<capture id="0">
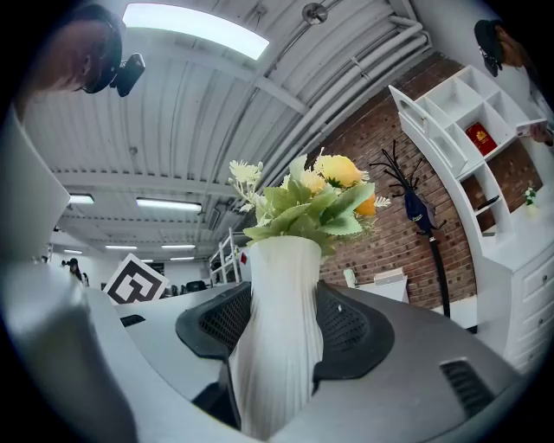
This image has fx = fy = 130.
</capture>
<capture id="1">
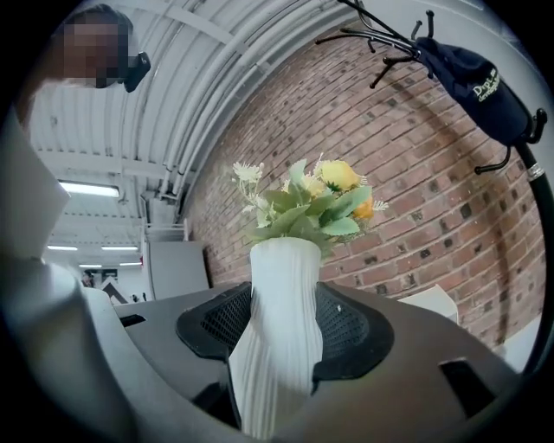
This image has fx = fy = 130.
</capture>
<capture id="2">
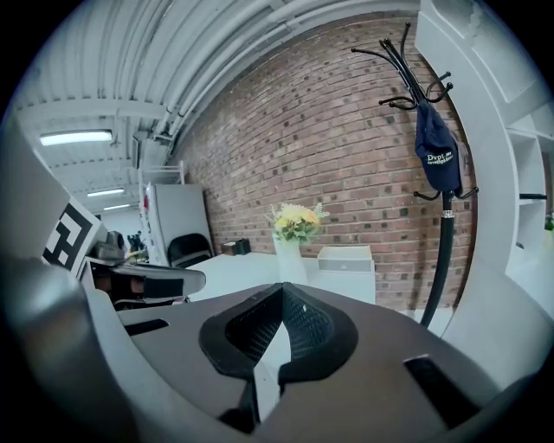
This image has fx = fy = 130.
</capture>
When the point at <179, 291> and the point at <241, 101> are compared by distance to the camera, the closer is the point at <179, 291>.
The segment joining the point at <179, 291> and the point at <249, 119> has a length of 46.4in.
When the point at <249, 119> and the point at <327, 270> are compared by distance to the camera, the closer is the point at <327, 270>.
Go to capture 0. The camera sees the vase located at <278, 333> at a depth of 2.9in.
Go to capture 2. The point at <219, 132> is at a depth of 43.3in.
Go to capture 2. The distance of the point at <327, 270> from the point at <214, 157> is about 56.1in.
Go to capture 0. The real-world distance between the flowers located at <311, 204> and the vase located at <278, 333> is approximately 3.9in.
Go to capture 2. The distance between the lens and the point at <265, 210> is 37.1in.
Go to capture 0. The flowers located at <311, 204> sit 4.0in from the camera.
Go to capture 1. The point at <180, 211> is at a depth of 86.4in.
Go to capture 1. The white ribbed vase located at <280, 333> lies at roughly 2.9in from the camera.
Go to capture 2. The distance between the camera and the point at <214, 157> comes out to 47.0in.
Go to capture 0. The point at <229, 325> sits 2.6in from the camera.
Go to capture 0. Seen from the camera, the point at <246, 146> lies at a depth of 70.2in.
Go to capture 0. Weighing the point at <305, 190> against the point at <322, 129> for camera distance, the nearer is the point at <305, 190>.
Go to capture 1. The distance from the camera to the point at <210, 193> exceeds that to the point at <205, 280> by 6.8in.
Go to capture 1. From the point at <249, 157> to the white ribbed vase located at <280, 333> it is 36.9in.
